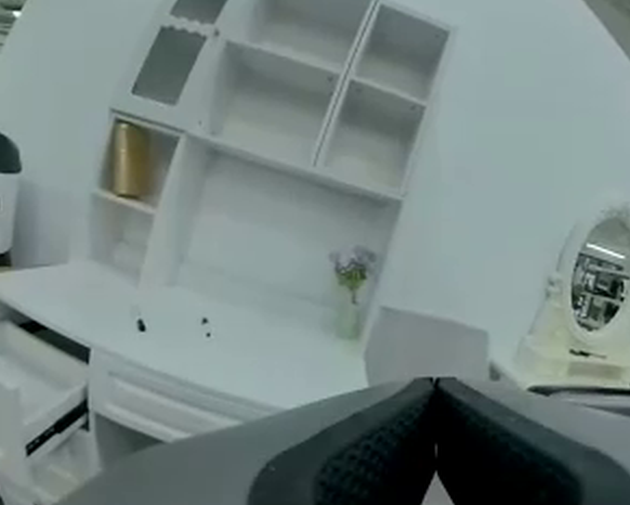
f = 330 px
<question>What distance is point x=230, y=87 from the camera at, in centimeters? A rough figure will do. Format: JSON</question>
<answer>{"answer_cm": 118}</answer>
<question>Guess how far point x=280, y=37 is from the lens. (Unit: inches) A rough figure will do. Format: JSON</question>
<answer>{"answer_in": 48}</answer>
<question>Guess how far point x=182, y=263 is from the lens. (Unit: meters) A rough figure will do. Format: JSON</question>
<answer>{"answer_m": 1.30}</answer>
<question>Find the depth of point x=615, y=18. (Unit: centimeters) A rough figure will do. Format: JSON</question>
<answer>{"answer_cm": 269}</answer>
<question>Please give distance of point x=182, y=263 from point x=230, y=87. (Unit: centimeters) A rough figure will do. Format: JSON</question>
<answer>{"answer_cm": 67}</answer>
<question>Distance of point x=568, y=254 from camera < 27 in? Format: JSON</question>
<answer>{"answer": false}</answer>
